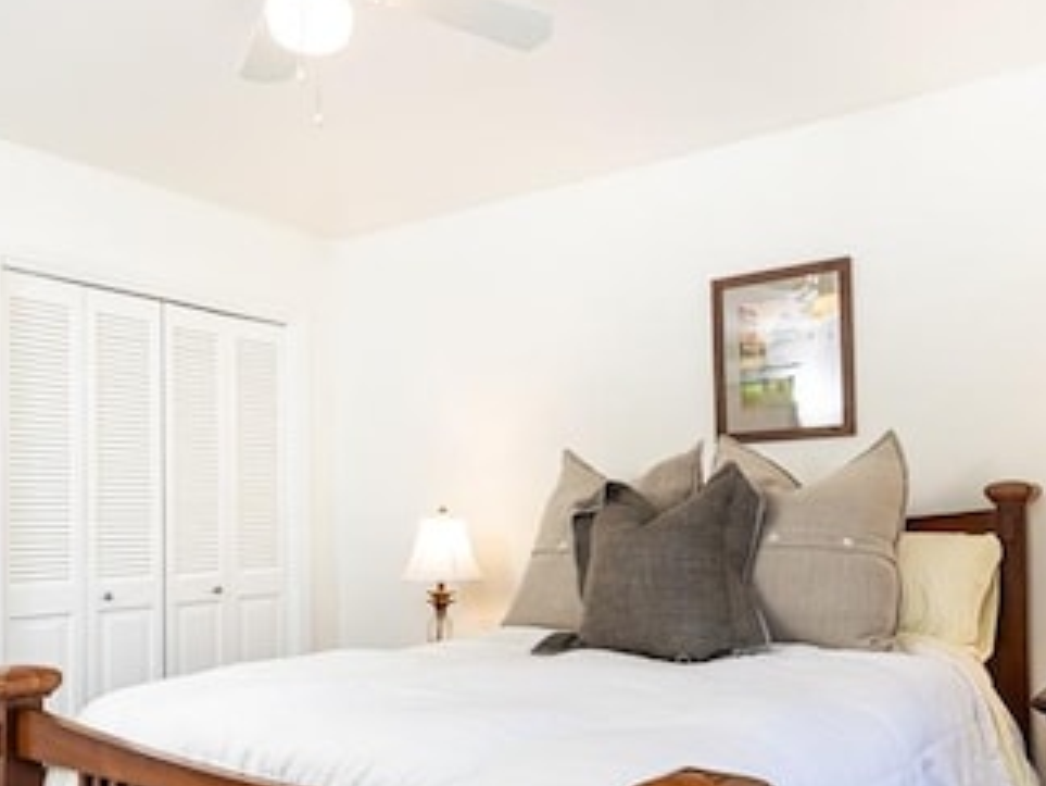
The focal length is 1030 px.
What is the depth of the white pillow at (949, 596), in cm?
265.0
